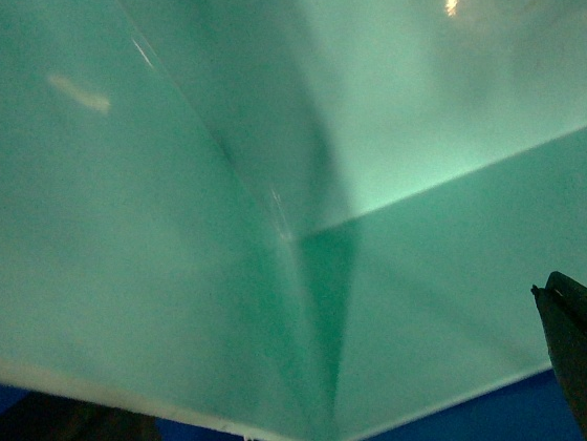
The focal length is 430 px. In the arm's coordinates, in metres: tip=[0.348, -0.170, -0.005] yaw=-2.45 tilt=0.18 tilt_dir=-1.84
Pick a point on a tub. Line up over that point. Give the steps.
Tub: at (297, 146)
Going straight down, the gripper lands at: (312, 152)
Error right in the picture ≈ -0.007 m
Error up in the picture ≈ 0.004 m
Picture right, in the arm's axes = (cos(yaw), sin(yaw)) = (cos(-2.45), sin(-2.45)) = (-0.770, -0.638)
Picture up, in the arm's axes = (-sin(yaw), cos(yaw)) = (0.638, -0.770)
Move = error right × picture right + error up × picture up = -0.007 × (-0.770, -0.638) + 0.004 × (0.638, -0.770) = (0.008, 0.001) m
New position = tip + move = (0.348, -0.170) + (0.008, 0.001) = (0.356, -0.169) m
Distance to move = √(0.008² + 0.001²) = 0.008 m
Already lined up (within 0.02 m)? 0.008 < 0.02, so yes
